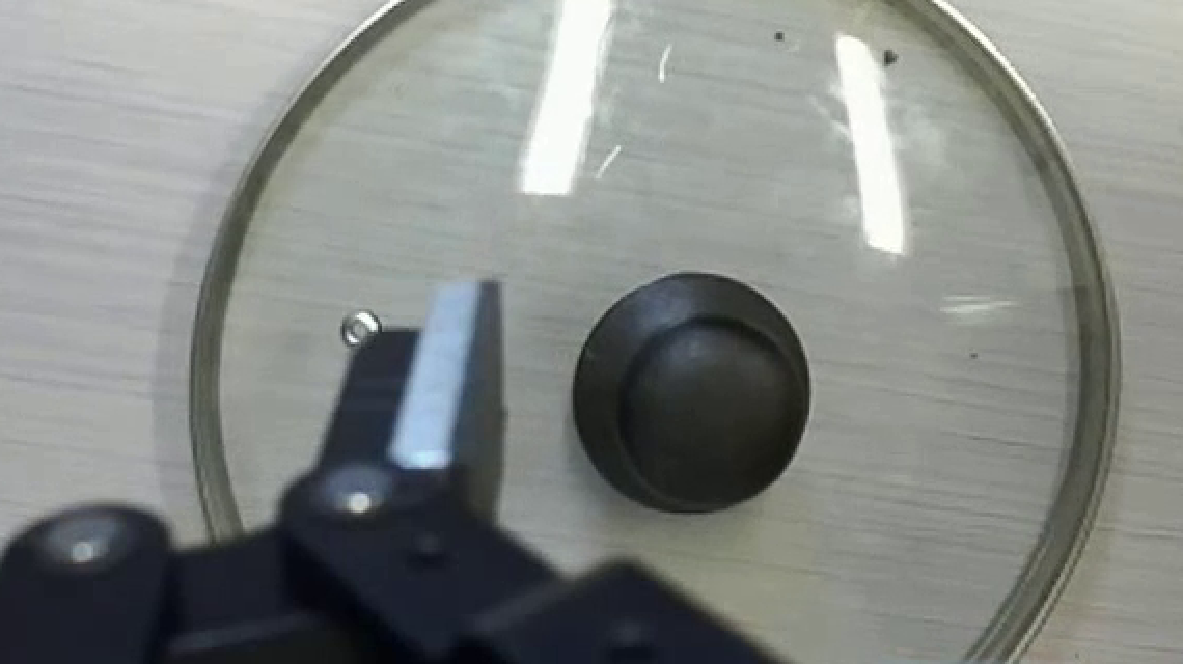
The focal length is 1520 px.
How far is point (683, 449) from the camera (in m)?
0.367
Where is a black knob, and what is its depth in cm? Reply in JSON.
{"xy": [694, 366], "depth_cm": 36.6}
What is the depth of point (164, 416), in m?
0.405
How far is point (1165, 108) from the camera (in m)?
0.439
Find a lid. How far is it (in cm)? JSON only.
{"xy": [667, 121], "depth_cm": 41.4}
